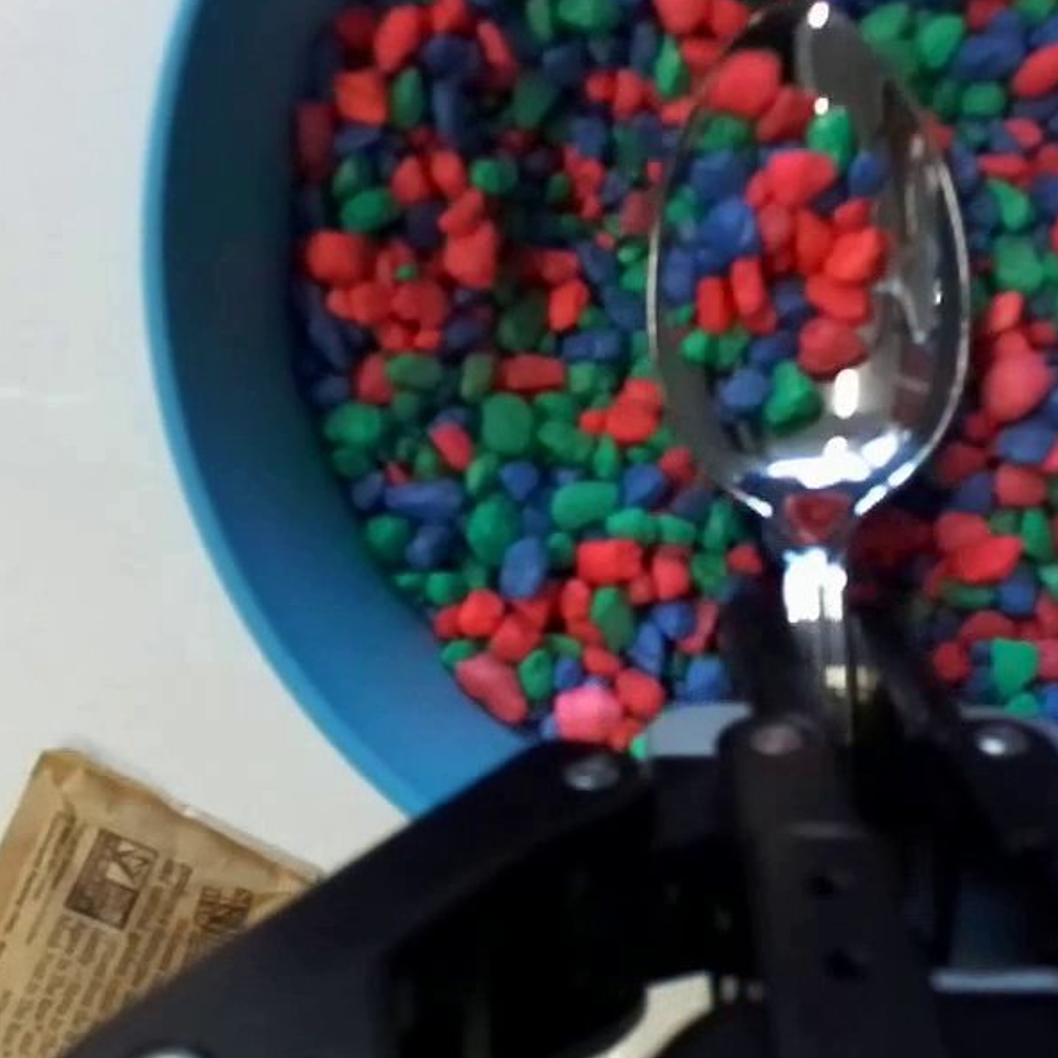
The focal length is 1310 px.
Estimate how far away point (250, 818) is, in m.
0.223
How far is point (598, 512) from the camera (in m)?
0.181
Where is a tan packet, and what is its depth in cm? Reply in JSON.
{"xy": [129, 885], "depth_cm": 21.9}
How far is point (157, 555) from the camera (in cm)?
21.7
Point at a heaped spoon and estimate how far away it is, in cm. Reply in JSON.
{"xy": [812, 452], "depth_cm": 16.8}
